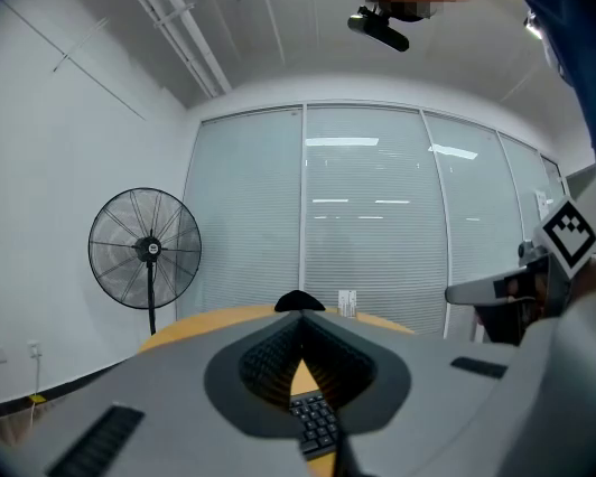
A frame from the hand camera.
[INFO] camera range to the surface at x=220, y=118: 1.351 m
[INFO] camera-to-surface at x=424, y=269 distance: 1.011 m
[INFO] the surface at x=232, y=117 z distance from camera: 1.341 m
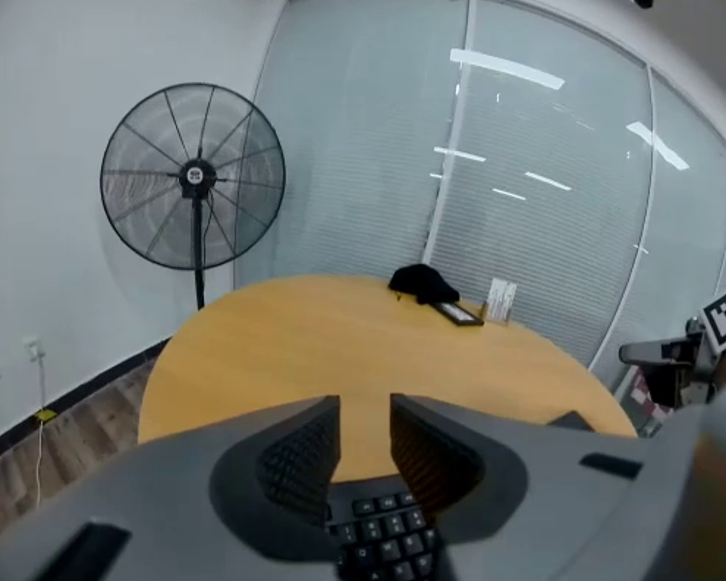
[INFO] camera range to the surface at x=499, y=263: 0.874 m
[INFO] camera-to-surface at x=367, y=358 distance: 0.373 m
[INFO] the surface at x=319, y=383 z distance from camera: 0.294 m
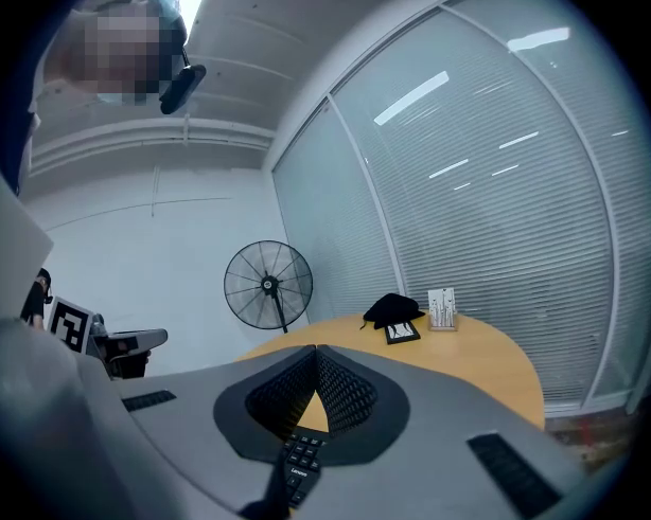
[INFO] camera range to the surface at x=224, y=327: 1.286 m
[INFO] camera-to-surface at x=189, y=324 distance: 1.110 m
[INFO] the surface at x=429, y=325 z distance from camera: 0.481 m
